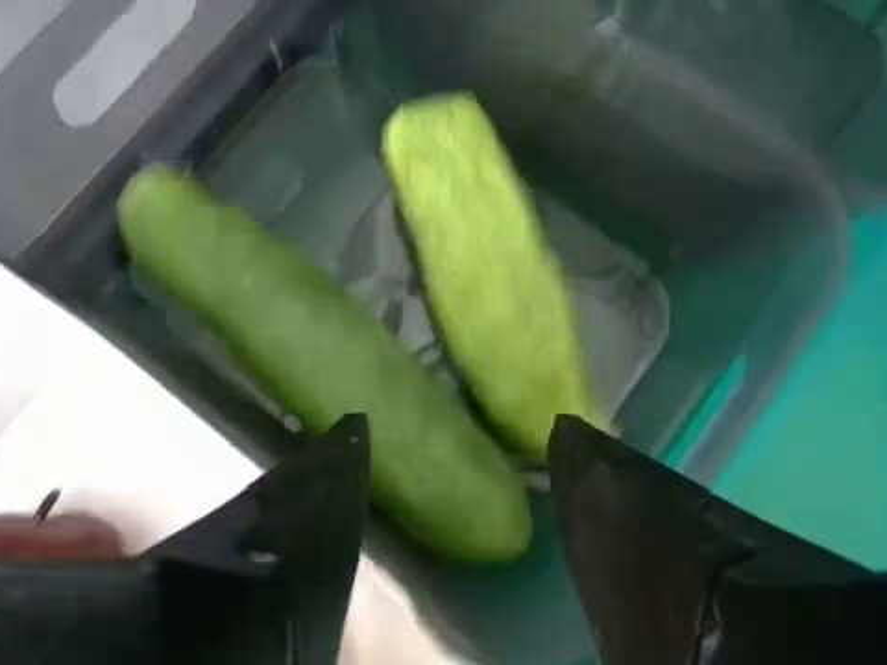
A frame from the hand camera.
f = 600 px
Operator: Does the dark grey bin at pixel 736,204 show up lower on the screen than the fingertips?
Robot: no
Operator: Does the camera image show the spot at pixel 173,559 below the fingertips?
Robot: yes
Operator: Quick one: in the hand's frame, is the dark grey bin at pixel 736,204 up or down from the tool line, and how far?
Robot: 0.034m up
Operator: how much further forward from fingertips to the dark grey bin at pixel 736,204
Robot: 0.073m
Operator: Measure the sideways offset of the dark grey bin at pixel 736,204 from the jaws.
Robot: 0.081m right
